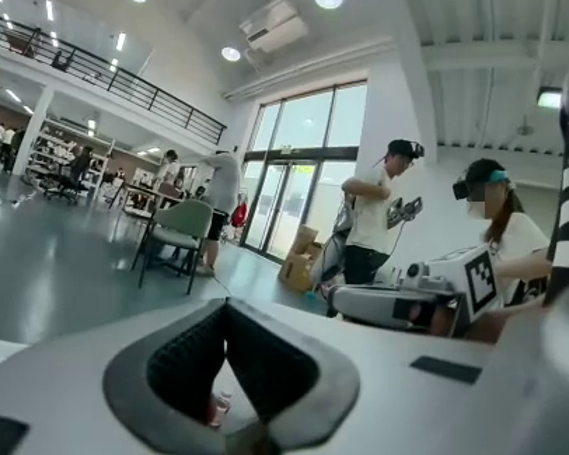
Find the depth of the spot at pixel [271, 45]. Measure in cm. Approx. 419.1 cm.
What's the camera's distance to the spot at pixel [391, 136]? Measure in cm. Approx. 329.8 cm.
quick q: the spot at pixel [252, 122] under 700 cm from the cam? Yes.
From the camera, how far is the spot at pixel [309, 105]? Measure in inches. Approx. 195.4 in.
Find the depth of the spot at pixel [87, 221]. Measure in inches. Approx. 84.1 in.
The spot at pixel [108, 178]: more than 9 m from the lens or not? No.
